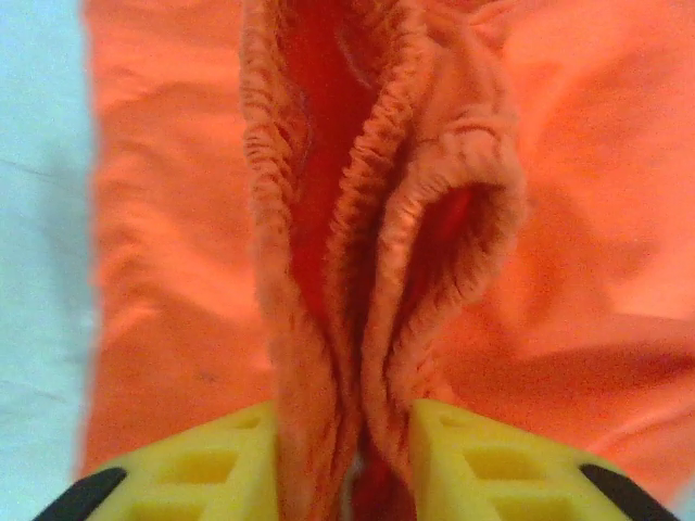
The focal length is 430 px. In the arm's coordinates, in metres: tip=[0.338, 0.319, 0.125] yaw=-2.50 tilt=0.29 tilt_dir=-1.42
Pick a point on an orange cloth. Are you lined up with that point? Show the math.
Orange cloth: pixel (619, 60)
Where the gripper would land: (317, 295)
Gap right in the image ≈ 0.127 m
Gap up in the image ≈ 0.097 m
Image right, in the arm's axes = (cos(yaw), sin(yaw)) = (cos(-2.50), sin(-2.50)) = (-0.801, -0.598)
Image up, in the arm's axes = (-sin(yaw), cos(yaw)) = (0.598, -0.801)
Move = gap right × image right + gap up × image up = 0.127 × (-0.801, -0.598) + 0.097 × (0.598, -0.801) = (-0.044, -0.154) m
Target = tip + move = (0.338, 0.319) + (-0.044, -0.154) = (0.294, 0.165) m
Length of the move = √((-0.044)² + (-0.154)²) = 0.160 m
Lined up (within 0.02 m)? 0.160 ≥ 0.02, so no
